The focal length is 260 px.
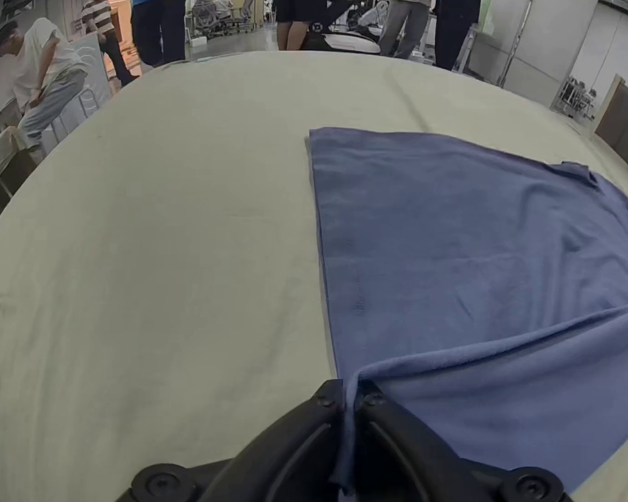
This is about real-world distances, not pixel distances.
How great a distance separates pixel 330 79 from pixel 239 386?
1.642ft

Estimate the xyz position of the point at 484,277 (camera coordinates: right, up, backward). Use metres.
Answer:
(0.129, -0.019, -0.167)

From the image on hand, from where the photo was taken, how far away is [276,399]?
0.374 ft

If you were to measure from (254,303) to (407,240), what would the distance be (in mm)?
114

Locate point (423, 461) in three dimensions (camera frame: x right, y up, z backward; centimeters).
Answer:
(3.3, -6.7, -5.9)

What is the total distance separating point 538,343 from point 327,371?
0.504 ft

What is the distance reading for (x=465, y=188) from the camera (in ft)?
0.713

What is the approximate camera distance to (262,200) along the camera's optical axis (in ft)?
0.668

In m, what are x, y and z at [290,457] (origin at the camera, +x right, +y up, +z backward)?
(-0.010, -0.069, -0.069)

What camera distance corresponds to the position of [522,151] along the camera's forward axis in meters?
0.302

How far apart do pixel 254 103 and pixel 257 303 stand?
0.317 metres

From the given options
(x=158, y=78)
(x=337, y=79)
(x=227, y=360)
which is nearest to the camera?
(x=227, y=360)

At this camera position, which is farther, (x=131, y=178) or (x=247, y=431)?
(x=131, y=178)

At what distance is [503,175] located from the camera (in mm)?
238

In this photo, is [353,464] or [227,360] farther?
[227,360]

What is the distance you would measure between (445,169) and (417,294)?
0.152 metres

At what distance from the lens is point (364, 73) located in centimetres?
47.2

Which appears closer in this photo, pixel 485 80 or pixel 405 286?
pixel 405 286

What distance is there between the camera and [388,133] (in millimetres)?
278

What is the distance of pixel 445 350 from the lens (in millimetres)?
130

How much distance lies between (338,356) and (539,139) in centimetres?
58.3

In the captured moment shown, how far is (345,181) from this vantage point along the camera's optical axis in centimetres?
21.7

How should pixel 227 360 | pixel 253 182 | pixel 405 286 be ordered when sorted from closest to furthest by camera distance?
pixel 227 360
pixel 405 286
pixel 253 182
